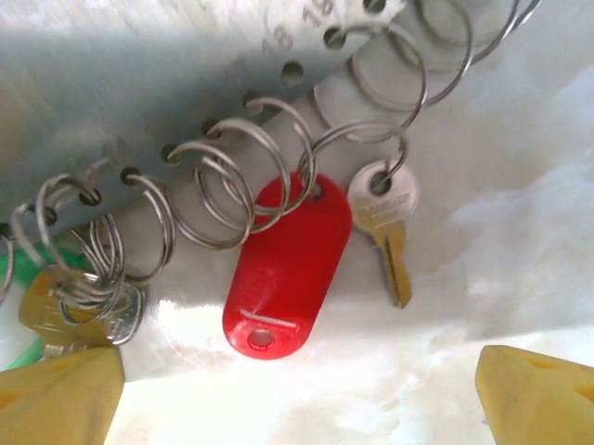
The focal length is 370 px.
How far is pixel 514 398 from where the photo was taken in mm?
78

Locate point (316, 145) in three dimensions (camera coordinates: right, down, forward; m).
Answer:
(0.004, -0.018, 0.079)

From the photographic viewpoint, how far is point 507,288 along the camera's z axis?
0.320 ft

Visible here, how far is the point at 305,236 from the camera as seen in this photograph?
3.06 inches

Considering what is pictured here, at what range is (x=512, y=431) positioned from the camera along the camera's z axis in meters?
0.079

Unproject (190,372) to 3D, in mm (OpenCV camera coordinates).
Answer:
(-28, 39, 96)

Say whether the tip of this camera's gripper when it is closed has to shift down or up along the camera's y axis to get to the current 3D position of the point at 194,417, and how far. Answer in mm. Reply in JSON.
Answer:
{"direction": "down", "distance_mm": 18}

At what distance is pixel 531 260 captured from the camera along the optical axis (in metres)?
0.095

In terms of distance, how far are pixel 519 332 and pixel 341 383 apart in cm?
5.3

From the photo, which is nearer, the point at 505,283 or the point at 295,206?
the point at 295,206

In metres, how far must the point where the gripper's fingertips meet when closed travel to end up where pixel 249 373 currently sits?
0.015

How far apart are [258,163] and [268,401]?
6.7cm

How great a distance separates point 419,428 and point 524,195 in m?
0.076

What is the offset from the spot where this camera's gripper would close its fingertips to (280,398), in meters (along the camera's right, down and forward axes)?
(-0.005, 0.013, 0.008)

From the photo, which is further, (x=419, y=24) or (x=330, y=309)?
(x=330, y=309)

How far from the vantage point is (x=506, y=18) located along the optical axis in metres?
0.075

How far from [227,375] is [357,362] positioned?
0.035m

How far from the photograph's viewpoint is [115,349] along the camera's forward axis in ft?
0.299

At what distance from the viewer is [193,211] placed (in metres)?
0.082

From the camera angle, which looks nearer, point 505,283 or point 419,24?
point 419,24

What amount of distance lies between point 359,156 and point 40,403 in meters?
0.079

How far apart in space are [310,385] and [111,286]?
0.058 meters

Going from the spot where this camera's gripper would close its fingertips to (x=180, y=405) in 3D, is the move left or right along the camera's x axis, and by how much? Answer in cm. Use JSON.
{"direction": "left", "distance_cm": 3.3}

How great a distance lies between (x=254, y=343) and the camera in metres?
0.085

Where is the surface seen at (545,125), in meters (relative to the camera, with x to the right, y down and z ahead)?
(0.057, -0.023, 0.084)
